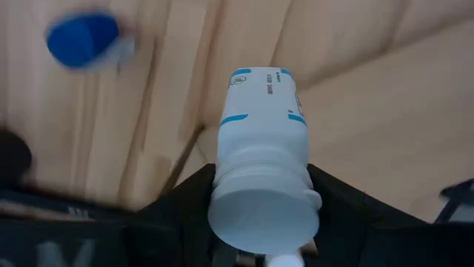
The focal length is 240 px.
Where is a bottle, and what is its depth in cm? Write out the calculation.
Position in the image: (263, 141)
Endpoints: (217, 159), (308, 172)
Apparent size = √((308 − 217)² + (172 − 159)²) = 92 px
Physical size ≈ 3.6 cm
Distance = focal length × physical size ÷ apparent size = 240 × 3.6 ÷ 92 = 9.4 cm
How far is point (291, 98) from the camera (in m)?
0.11
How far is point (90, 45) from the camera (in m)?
0.21
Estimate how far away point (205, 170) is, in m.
0.10
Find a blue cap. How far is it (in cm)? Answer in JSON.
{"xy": [81, 38], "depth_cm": 20.6}
